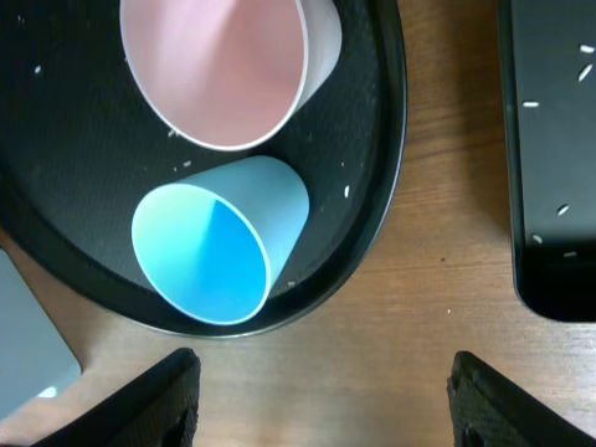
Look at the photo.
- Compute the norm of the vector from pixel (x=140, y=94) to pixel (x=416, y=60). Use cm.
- Around 17.7 cm.
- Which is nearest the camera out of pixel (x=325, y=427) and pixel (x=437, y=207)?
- Pixel (x=437, y=207).
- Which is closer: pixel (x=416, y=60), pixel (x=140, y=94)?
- Pixel (x=416, y=60).
